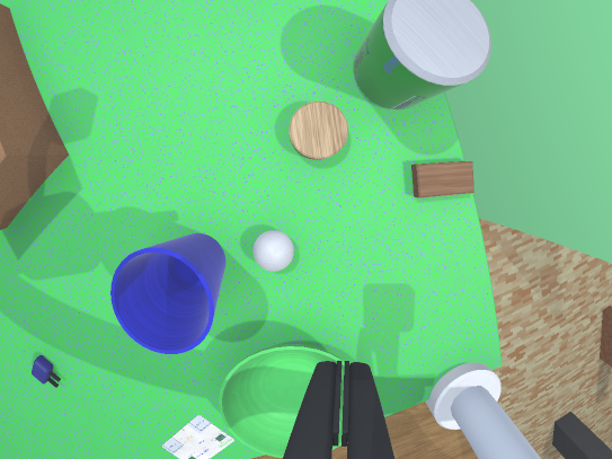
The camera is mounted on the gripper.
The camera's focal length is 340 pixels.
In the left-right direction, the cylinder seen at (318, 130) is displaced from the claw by 0.025 meters left.
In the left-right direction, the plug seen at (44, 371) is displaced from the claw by 0.347 meters left.
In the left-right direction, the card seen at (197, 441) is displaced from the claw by 0.175 meters left.
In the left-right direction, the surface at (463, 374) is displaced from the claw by 0.129 meters right.
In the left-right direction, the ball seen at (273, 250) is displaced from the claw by 0.059 meters left.
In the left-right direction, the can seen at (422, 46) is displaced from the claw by 0.043 meters right.
